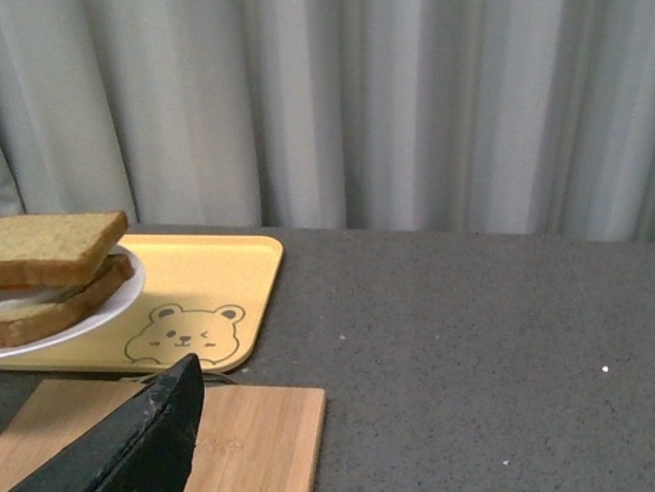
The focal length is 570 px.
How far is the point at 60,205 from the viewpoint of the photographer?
0.760 metres

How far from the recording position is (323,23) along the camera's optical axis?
0.620 meters

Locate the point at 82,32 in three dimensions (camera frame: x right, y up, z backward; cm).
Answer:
(-27.0, 23.7, -64.9)

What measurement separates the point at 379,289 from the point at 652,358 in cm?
27.2

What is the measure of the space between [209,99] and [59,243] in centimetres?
27.6

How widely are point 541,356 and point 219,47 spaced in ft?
1.529

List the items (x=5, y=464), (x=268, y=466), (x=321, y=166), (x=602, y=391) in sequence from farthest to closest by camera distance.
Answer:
(x=321, y=166)
(x=602, y=391)
(x=5, y=464)
(x=268, y=466)

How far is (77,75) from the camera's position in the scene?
663 mm

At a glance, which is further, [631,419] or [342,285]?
[342,285]

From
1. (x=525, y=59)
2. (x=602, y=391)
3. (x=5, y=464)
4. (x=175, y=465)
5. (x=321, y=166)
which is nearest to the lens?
(x=175, y=465)

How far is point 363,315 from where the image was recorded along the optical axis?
0.573 m

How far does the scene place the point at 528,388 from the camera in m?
0.469

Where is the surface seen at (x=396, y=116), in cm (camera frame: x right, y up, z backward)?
(8.2, 15.3, -66.7)

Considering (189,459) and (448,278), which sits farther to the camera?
(448,278)

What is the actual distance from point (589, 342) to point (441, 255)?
0.675 feet

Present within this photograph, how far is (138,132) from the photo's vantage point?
2.340ft

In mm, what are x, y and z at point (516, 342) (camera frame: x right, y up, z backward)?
(178, -91, -521)

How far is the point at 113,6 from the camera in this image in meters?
0.641

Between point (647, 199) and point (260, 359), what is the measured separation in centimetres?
51.3

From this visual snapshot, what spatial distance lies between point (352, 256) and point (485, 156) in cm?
20.6

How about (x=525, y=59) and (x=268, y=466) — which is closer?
(x=268, y=466)

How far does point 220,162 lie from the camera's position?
0.705 meters

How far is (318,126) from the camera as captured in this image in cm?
66.9
